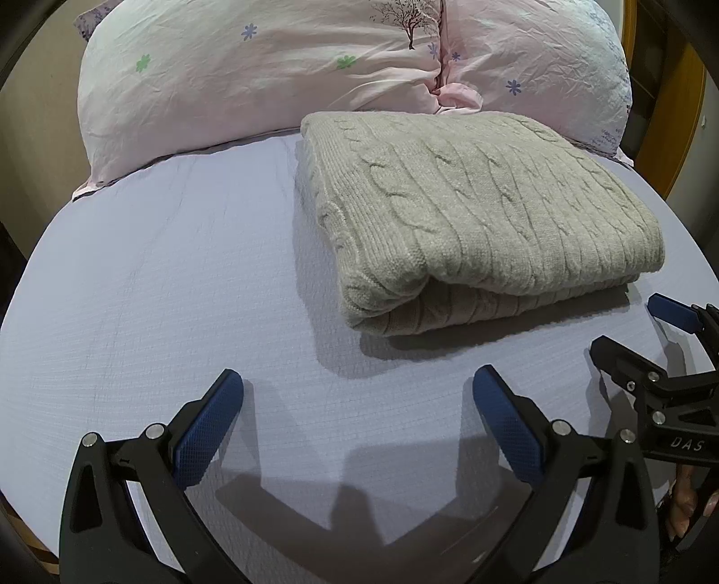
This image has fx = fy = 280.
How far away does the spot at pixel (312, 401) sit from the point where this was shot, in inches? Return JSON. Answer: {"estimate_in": 5}
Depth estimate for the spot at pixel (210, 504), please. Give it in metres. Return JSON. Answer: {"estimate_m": 0.09}
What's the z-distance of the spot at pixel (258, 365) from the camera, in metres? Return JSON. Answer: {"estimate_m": 0.13}
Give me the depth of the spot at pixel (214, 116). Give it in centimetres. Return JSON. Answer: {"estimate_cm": 24}
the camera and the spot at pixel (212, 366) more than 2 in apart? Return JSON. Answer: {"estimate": true}
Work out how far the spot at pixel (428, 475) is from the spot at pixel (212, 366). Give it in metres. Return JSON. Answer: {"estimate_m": 0.12}
